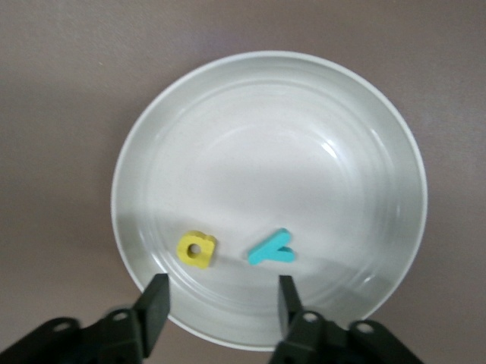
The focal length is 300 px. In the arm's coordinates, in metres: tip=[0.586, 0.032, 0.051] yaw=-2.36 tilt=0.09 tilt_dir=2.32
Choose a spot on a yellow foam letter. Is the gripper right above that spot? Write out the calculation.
Yellow foam letter: at (198, 249)
Going straight down, the gripper lands at: (229, 252)
Gap right in the picture ≈ -0.022 m
Gap up in the picture ≈ 0.003 m
Picture right, in the arm's axes = (cos(yaw), sin(yaw)) = (cos(-2.36), sin(-2.36)) = (-0.710, -0.704)
Picture up, in the arm's axes = (-sin(yaw), cos(yaw)) = (0.704, -0.710)
Move = gap right × picture right + gap up × picture up = -0.022 × (-0.710, -0.704) + 0.003 × (0.704, -0.710) = (0.018, 0.013) m
Goal = tip + move = (0.586, 0.032) + (0.018, 0.013) = (0.604, 0.045) m
Length of the move = √(0.018² + 0.013²) = 0.022 m
Lined up (within 0.02 m)? 0.022 ≥ 0.02, so no
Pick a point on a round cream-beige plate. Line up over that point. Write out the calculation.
Round cream-beige plate: at (269, 84)
Going straight down, the gripper lands at: (229, 252)
Gap right in the picture ≈ 0.029 m
Gap up in the picture ≈ 0.114 m
Picture right, in the arm's axes = (cos(yaw), sin(yaw)) = (cos(-2.36), sin(-2.36)) = (-0.710, -0.704)
Picture up, in the arm's axes = (-sin(yaw), cos(yaw)) = (0.704, -0.710)
Move = gap right × picture right + gap up × picture up = 0.029 × (-0.710, -0.704) + 0.114 × (0.704, -0.710) = (0.060, -0.101) m
Goal = tip + move = (0.586, 0.032) + (0.060, -0.101) = (0.646, -0.069) m
Length of the move = √(0.060² + (-0.101)²) = 0.117 m
Already lined up (within 0.02 m)? 0.117 ≥ 0.02, so no
